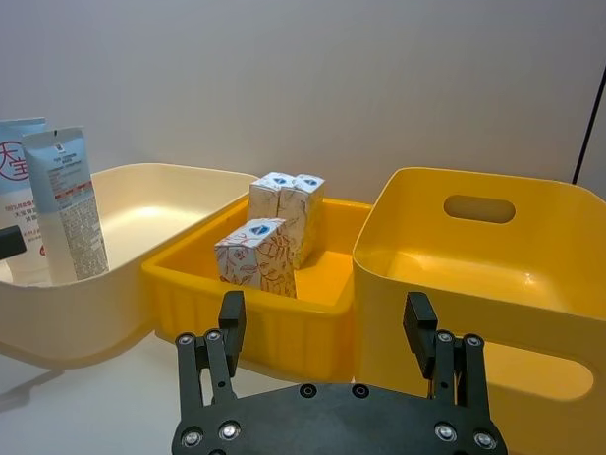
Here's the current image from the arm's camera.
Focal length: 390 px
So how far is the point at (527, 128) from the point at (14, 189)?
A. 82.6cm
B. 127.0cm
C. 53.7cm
C
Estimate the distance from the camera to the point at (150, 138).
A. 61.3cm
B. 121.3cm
A
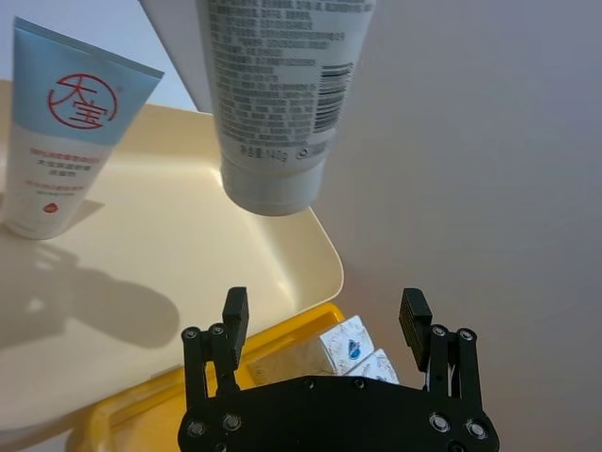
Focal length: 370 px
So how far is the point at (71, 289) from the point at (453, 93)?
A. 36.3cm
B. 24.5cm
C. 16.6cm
A
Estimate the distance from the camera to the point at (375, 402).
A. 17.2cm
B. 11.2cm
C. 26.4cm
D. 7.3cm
B
